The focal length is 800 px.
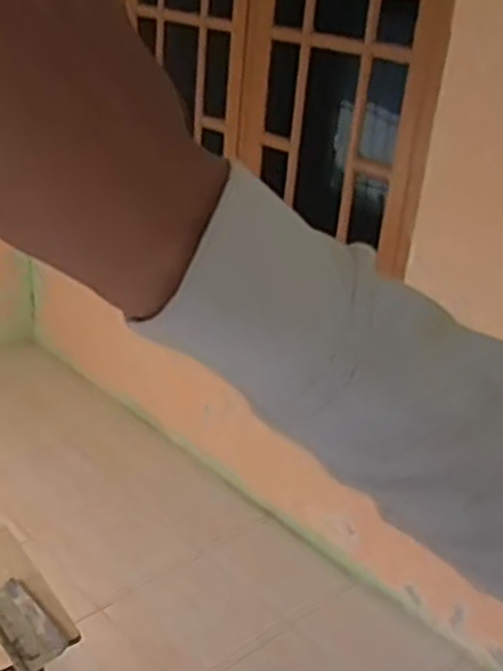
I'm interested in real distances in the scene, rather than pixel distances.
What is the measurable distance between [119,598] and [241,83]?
1594mm

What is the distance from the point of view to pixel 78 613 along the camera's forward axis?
2235 millimetres

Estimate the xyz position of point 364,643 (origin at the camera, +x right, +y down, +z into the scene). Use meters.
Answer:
(0.302, 0.824, 2.108)

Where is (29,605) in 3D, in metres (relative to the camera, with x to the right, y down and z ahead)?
(-0.355, 0.431, 1.243)

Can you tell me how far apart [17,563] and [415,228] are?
127.9cm

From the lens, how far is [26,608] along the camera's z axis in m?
1.238

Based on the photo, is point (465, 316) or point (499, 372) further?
point (465, 316)

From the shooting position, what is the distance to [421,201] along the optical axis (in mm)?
2049

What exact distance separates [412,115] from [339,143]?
12.00 inches

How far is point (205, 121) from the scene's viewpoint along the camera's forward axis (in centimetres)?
268.2

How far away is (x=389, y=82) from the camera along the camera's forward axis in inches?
83.20

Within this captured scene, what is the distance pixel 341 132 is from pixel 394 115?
0.218 meters

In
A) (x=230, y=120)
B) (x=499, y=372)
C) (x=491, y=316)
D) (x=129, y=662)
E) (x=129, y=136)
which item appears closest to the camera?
(x=129, y=136)

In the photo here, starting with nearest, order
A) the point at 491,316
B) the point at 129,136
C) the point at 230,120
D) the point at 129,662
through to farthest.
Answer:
the point at 129,136, the point at 491,316, the point at 129,662, the point at 230,120

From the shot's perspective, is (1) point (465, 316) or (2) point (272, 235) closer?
(2) point (272, 235)

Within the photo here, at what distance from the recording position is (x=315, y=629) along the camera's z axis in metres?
2.153

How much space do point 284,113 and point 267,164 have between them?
0.190 metres

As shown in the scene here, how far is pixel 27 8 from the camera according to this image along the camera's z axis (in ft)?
0.695

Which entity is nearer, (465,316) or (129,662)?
(465,316)

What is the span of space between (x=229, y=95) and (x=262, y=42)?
213mm

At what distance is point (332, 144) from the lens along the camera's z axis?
233.1 centimetres

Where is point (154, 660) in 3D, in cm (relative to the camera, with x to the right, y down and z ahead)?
(-26.9, 90.2, 216.5)

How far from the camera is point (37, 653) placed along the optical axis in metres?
1.166
